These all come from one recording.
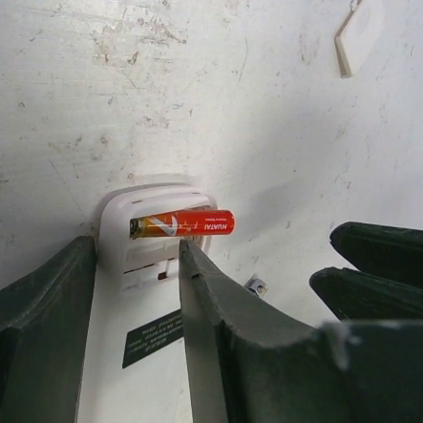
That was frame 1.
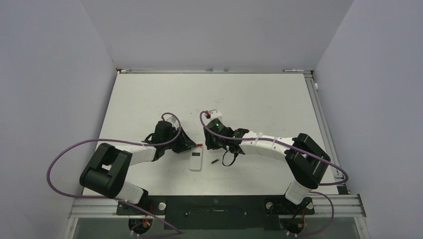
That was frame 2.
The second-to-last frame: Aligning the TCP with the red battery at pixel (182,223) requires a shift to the right.
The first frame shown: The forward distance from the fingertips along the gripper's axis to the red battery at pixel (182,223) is 1.0 cm.
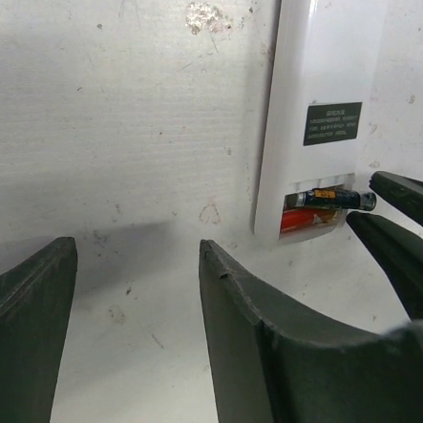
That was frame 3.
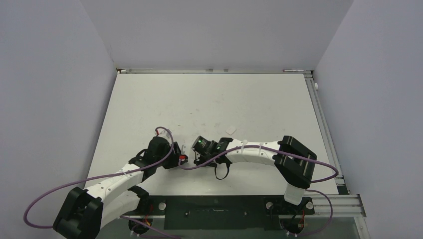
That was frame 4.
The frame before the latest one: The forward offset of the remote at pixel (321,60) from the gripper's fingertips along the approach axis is 6.8 cm.
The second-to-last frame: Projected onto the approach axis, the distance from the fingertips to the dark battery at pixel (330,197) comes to 4.5 cm.
